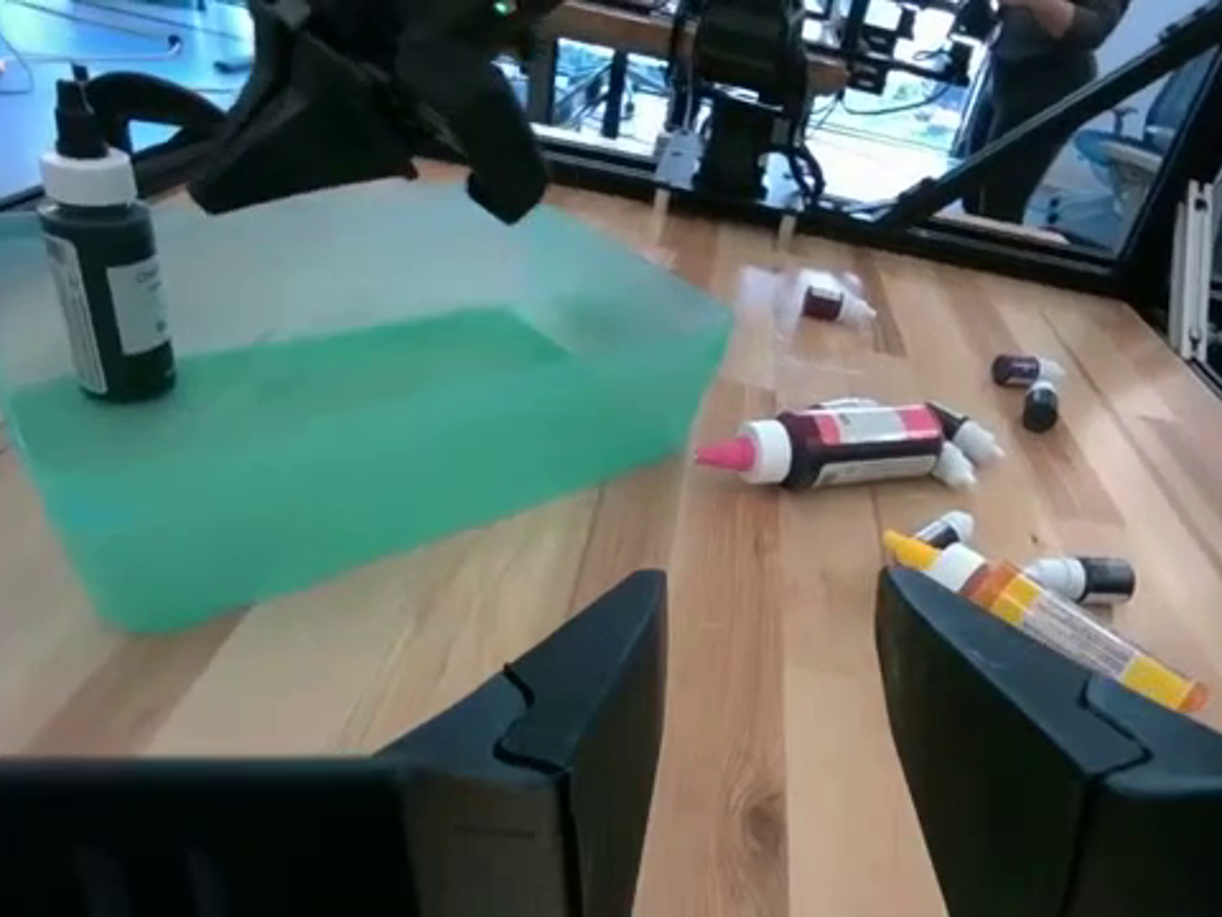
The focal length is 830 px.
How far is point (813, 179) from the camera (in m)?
0.713
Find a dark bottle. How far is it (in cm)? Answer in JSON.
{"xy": [95, 215], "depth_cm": 29.8}
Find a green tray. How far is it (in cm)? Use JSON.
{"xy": [446, 360], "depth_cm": 42.0}
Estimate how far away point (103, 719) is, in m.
0.225
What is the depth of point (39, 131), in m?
2.816
